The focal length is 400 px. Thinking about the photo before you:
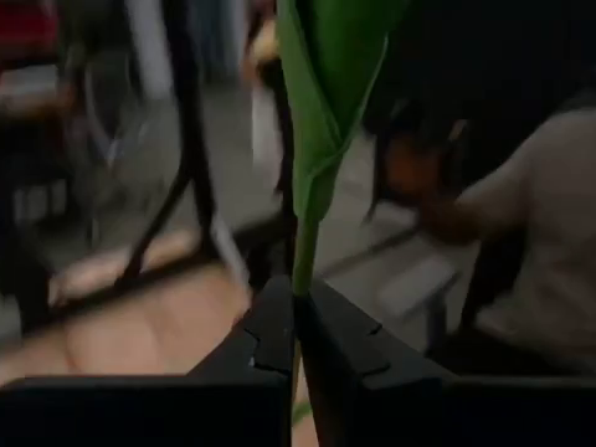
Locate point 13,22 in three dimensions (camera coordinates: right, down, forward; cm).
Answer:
(-205.2, -144.7, 272.3)

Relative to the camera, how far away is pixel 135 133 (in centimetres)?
323.1

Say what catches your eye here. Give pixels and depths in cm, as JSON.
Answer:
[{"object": "person", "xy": [574, 236], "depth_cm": 69.1}]

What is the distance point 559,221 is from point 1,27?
3.48 m

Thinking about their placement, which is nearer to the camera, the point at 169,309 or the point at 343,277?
the point at 169,309

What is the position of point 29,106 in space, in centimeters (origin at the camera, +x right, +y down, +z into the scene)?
(-166.1, -72.6, 234.5)

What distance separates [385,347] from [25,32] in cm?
368.0

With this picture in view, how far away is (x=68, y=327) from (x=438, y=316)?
0.89 metres

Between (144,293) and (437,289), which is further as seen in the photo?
(437,289)

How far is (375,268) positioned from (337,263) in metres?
0.23

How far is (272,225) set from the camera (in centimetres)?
101.3

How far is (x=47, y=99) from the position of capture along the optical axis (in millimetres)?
2401

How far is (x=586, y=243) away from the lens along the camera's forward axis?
0.68 metres

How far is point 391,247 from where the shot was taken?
8.597 ft

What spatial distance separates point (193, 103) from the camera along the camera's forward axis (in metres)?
0.73

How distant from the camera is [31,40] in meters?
2.83

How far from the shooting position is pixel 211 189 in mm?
826

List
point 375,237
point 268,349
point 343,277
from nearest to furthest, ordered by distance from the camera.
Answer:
point 268,349
point 343,277
point 375,237
